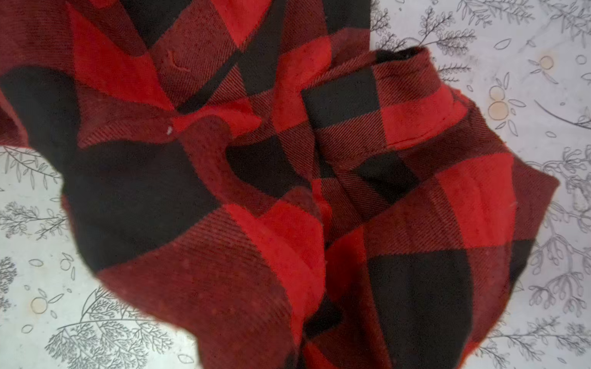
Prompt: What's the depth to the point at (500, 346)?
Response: Approximately 0.160 m

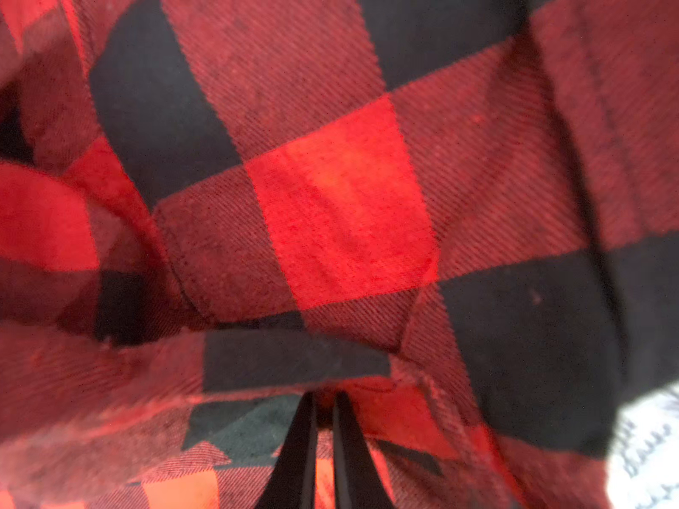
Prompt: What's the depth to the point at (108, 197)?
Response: Approximately 0.089 m

